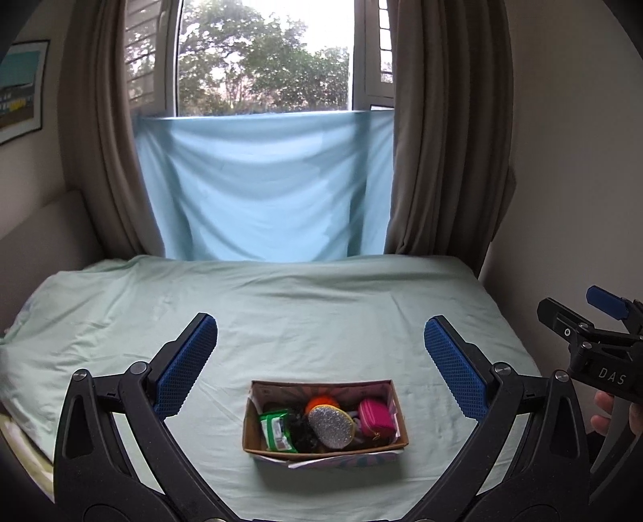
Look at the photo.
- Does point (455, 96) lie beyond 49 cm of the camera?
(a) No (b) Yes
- b
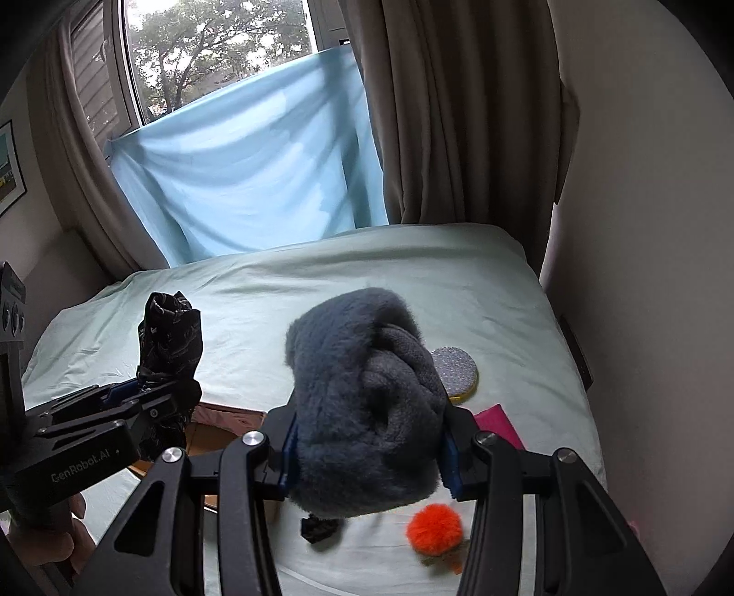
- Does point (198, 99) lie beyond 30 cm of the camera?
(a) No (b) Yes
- b
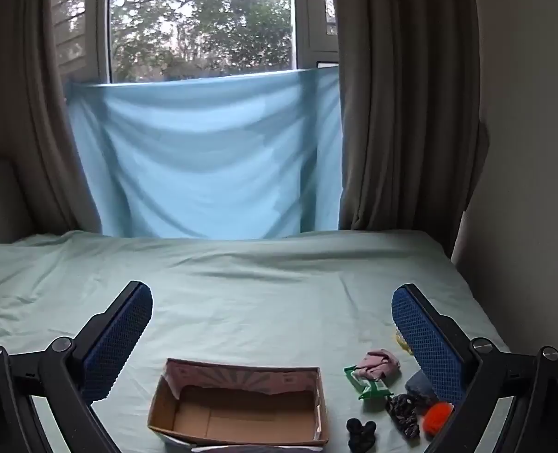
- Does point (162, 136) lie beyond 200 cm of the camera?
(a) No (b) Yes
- a
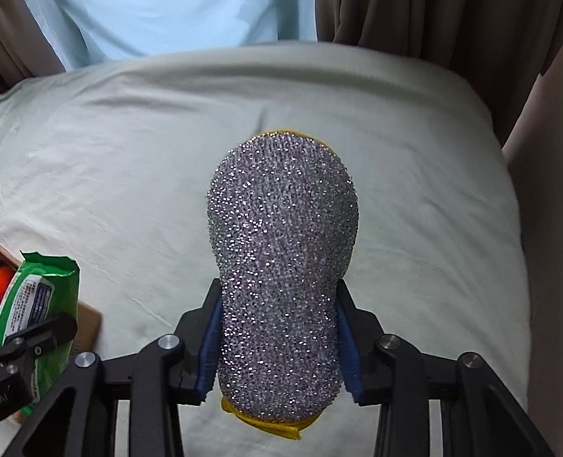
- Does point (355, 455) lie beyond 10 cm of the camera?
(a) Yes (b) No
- a
